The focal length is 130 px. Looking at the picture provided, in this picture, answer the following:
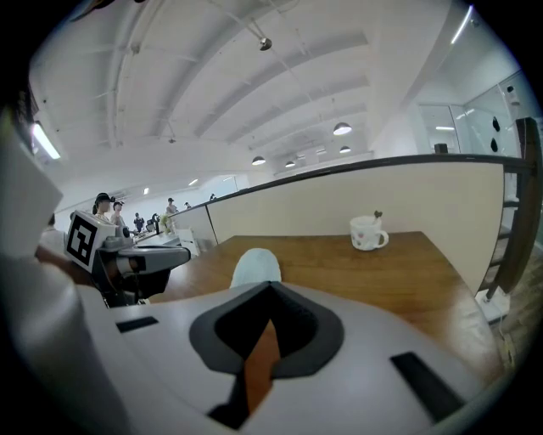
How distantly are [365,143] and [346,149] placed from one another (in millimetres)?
765

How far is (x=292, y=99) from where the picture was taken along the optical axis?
2903mm

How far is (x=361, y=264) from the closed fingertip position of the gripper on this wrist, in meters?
0.327

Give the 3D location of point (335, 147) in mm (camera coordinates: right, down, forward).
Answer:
(2524, -2854, 4483)

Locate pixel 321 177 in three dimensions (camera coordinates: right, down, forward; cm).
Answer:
(19.4, -16.1, 48.5)

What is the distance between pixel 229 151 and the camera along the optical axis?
4.468 meters

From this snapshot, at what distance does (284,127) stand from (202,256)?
16.147ft

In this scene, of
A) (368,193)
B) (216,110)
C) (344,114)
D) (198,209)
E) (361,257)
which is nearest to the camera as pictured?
(361,257)

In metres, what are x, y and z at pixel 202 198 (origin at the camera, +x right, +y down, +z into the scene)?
(-2.865, -0.799, 4.771)

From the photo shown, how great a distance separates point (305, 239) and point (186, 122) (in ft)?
13.507

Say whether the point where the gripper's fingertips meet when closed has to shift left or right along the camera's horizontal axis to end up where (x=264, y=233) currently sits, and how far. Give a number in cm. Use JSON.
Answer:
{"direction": "left", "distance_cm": 4.3}

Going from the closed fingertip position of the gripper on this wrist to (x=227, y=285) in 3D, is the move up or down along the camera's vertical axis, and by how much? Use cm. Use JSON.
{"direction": "down", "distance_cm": 15.4}

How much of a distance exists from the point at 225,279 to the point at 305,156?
5.887m

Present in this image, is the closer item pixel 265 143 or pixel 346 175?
pixel 346 175

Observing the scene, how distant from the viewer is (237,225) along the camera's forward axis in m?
0.828

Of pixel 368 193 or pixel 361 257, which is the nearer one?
pixel 361 257

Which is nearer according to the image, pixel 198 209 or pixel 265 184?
pixel 265 184

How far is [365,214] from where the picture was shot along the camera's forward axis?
17.01 inches

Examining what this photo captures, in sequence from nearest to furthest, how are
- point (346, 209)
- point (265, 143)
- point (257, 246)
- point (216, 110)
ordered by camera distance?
point (346, 209) < point (257, 246) < point (216, 110) < point (265, 143)

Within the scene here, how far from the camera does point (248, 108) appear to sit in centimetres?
298.1

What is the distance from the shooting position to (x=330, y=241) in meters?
0.475

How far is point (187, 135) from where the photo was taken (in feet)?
9.936

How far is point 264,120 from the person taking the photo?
3.614 m

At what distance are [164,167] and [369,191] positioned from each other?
16.260ft

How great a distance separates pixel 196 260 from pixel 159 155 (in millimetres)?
4395

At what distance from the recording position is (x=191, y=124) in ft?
8.870

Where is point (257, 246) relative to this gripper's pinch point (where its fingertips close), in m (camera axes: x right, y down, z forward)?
(-0.068, 0.086, 0.498)
